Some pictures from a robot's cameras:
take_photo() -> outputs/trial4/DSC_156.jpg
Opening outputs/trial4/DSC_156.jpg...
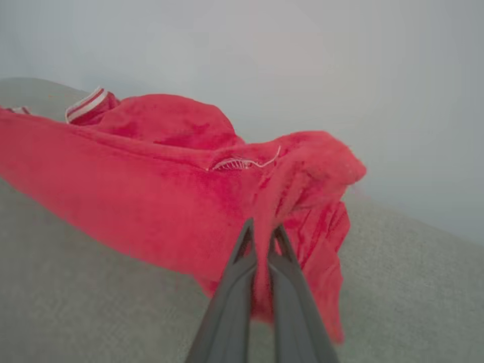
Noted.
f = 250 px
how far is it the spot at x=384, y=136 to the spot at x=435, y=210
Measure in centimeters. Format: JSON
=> {"result_cm": 16.6}
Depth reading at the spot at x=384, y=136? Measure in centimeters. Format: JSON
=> {"result_cm": 35.3}
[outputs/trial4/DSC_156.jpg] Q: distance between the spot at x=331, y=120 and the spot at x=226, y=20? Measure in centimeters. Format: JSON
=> {"result_cm": 20.3}
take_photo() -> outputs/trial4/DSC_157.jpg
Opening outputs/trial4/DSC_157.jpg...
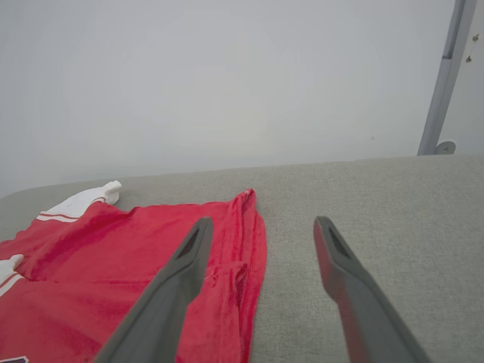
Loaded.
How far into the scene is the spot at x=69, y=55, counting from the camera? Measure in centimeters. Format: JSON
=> {"result_cm": 53.2}
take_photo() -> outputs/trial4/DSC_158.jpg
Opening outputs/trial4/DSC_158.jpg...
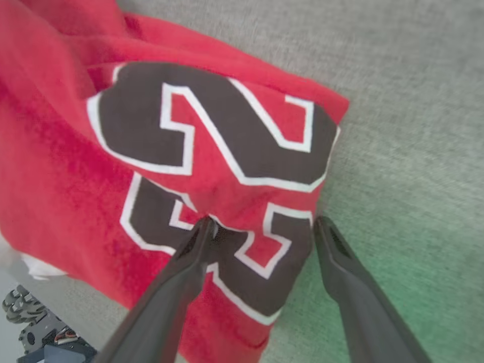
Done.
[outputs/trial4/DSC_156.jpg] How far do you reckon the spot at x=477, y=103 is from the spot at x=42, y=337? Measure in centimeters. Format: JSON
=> {"result_cm": 47.8}
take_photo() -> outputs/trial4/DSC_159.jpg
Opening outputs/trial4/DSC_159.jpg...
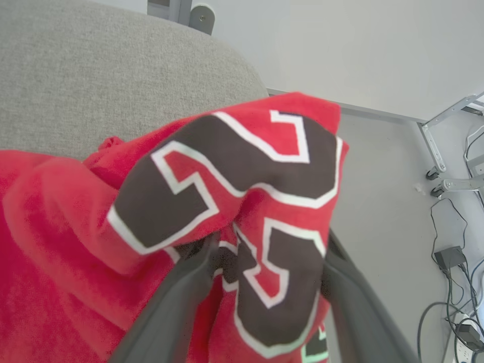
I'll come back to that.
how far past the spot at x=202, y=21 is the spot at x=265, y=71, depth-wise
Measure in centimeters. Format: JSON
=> {"result_cm": 13.9}
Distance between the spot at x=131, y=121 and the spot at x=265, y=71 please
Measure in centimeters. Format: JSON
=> {"result_cm": 46.2}
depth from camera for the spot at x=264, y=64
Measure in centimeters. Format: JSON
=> {"result_cm": 58.3}
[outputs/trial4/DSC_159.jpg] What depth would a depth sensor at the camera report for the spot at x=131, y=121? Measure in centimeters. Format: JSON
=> {"result_cm": 21.3}
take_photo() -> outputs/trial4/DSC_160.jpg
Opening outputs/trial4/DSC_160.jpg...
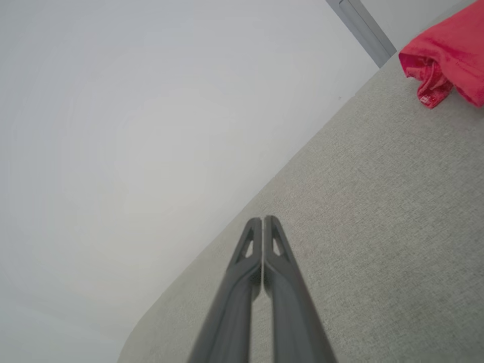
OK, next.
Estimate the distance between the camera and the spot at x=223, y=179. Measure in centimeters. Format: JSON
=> {"result_cm": 66.8}
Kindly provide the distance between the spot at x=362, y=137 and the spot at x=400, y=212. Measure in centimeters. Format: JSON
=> {"result_cm": 13.3}
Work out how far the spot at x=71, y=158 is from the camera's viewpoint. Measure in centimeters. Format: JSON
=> {"result_cm": 58.6}
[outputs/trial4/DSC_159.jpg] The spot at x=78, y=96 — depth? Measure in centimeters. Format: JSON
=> {"result_cm": 20.7}
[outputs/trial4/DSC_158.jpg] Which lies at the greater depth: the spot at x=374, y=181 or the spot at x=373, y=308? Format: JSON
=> {"result": "spot at x=374, y=181"}
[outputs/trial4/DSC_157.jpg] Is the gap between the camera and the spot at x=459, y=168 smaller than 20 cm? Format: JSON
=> {"result": false}
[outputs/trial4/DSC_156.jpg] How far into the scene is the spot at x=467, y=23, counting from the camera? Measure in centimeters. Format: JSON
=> {"result_cm": 23.6}
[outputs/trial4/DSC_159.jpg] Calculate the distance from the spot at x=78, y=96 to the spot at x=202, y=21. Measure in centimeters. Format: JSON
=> {"result_cm": 33.6}
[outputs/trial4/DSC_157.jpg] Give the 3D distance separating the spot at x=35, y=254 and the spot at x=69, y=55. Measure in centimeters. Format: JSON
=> {"result_cm": 40.8}
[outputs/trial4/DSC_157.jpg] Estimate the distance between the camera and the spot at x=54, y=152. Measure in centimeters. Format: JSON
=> {"result_cm": 70.1}
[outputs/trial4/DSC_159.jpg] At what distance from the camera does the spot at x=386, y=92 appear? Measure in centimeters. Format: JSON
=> {"result_cm": 74.6}
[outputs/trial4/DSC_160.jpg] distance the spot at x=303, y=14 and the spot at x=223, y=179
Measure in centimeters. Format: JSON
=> {"result_cm": 40.7}
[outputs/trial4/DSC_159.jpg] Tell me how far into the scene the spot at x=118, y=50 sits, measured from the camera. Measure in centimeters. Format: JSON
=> {"result_cm": 24.3}
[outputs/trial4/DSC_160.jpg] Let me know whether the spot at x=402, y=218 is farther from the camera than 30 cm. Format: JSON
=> {"result": false}
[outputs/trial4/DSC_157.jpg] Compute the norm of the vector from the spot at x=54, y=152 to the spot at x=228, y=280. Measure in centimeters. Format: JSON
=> {"result_cm": 69.7}
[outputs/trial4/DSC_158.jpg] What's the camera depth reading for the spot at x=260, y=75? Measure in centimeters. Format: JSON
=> {"result_cm": 10.3}
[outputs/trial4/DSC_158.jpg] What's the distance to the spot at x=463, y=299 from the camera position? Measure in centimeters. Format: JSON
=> {"result_cm": 8.1}
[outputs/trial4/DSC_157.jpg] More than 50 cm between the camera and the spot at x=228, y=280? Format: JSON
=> {"result": false}
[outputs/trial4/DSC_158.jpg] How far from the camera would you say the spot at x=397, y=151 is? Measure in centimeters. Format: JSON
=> {"result_cm": 9.2}
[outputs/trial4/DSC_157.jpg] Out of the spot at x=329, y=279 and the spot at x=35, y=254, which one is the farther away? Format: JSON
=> {"result": "spot at x=35, y=254"}
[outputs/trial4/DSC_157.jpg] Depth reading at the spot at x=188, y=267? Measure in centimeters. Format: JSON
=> {"result_cm": 7.9}
